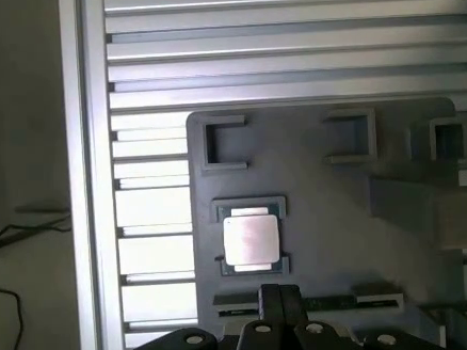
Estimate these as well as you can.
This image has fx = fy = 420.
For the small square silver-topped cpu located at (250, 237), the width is 41 mm.
